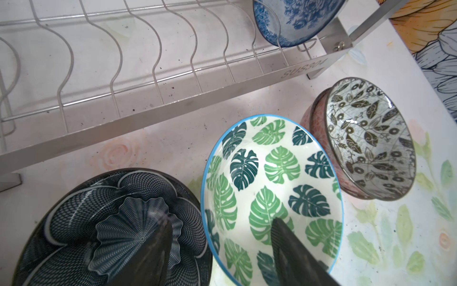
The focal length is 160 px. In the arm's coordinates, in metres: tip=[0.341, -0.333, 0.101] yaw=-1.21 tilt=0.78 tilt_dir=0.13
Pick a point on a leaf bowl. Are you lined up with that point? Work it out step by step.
Leaf bowl: pixel (272, 168)
Going straight down, the gripper lands at: (217, 226)
Offset right in the picture ≈ 0.068 m
Offset up in the picture ≈ 0.043 m
Picture right, in the arm's axes = (cos(yaw), sin(yaw)) = (cos(-1.21), sin(-1.21)) = (0.353, -0.936)
Picture up, in the arm's axes = (-sin(yaw), cos(yaw)) = (0.936, 0.353)
Move = offset right × picture right + offset up × picture up = 0.068 × (0.353, -0.936) + 0.043 × (0.936, 0.353) = (0.064, -0.048) m
Target = tip + move = (0.341, -0.333) + (0.064, -0.048) = (0.405, -0.381) m
Length of the move = √(0.064² + (-0.048)²) = 0.080 m
Lined up (within 0.02 m)? 0.080 ≥ 0.02, so no
